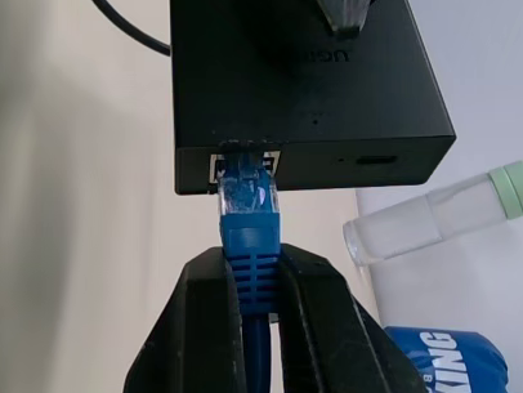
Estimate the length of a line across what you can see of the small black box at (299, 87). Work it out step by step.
Physical size ≈ 5.9 cm
Edge pixels: (174, 93), (435, 82)
Apparent size = √((435 − 174)² + (93 − 82)²) = 261 px
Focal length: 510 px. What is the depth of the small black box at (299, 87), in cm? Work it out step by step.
Distance from the camera = focal length × physical size ÷ apparent size = 510 × 5.9 ÷ 261 = 11.5 cm
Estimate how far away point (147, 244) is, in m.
0.28
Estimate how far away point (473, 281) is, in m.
0.64
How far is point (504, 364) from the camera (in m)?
0.55
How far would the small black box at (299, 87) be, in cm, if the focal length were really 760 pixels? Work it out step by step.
Distance from the camera = focal length × physical size ÷ apparent size = 760 × 5.9 ÷ 261 = 17.2 cm
